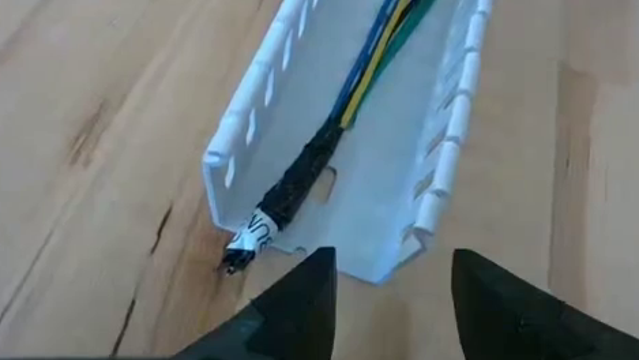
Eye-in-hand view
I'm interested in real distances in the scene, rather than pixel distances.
(1) need distance point x=628, y=96 to point x=522, y=236
Round it.
Solution: 4 inches
(2) Depth estimate for point x=375, y=130, please. Round it.
Solution: 6 inches
(3) What's the z-distance of point x=318, y=161 from the camera? Round it.
Solution: 6 inches
